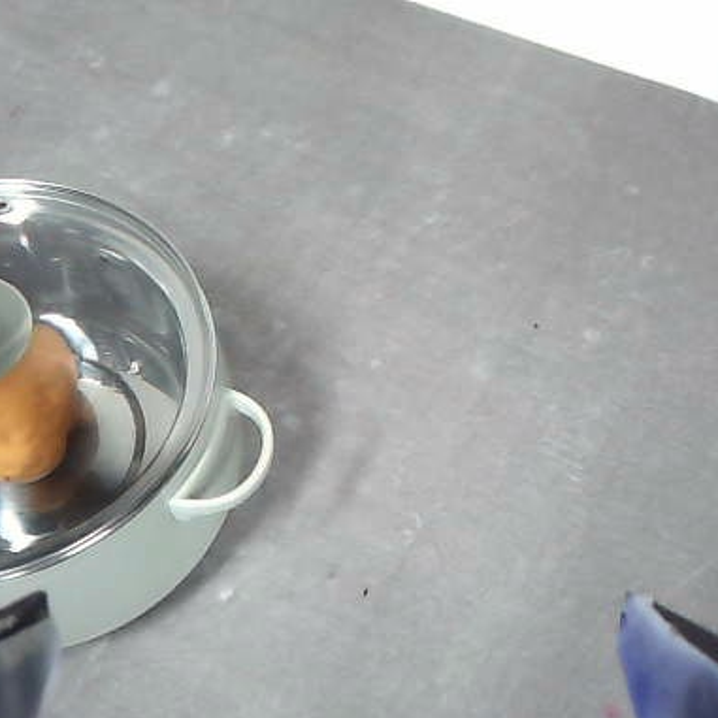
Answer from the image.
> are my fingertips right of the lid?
yes
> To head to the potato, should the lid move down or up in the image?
down
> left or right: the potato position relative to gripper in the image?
left
